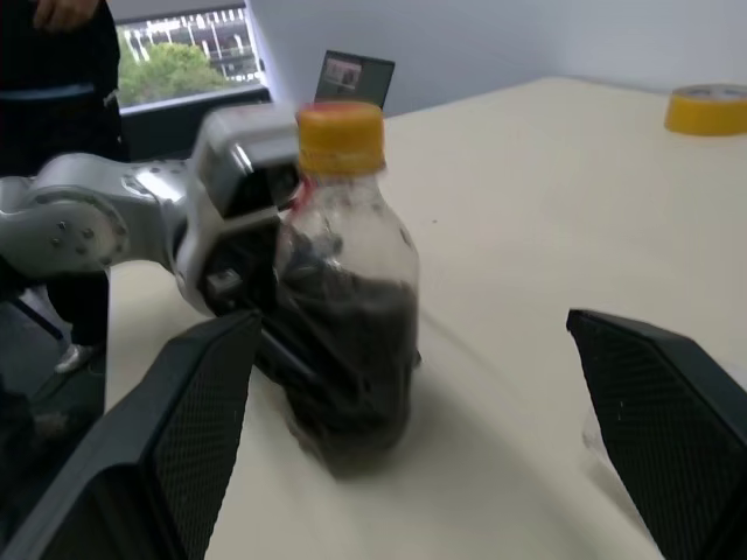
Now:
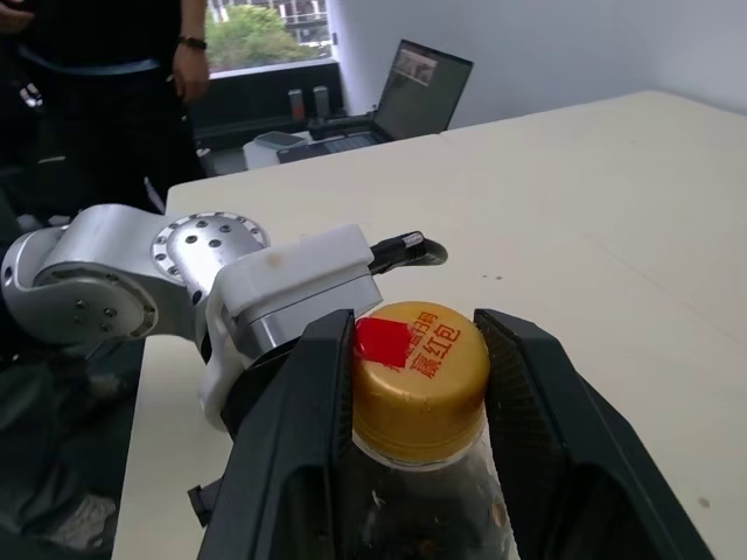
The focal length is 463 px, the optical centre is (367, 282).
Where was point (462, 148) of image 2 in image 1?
[393, 131]
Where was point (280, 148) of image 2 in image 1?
hidden
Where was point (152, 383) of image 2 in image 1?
[120, 337]
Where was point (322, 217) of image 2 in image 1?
hidden
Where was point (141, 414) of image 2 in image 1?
[113, 361]
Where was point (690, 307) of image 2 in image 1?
[603, 218]
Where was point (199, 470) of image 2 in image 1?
hidden
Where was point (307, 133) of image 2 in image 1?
hidden
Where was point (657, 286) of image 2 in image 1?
[575, 207]
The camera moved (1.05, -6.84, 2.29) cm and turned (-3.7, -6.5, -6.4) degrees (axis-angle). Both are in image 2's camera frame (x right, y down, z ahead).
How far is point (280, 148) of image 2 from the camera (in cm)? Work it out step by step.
Same point in image 1: hidden, so can't triangulate
Estimated depth: about 100.8 cm
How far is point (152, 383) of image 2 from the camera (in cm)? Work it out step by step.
Same point in image 1: (120, 337)
Lens distortion: small
Without the rotation = (120, 337) rotated by (3.7, 6.5, 6.4) degrees = (182, 281)
Disparity in y = 281 - 383 = -102 px
Pixels from centre = 281 - 282 = -1 px
Depth = (focal length * move down - pixels from centre * move ahead) / disparity = (463 * (-6.84) - (-1) * 2.29) / (-102) = (-3166.92 - (-2.29)) / (-102) = -3164.63 / (-102) = 31.0 cm
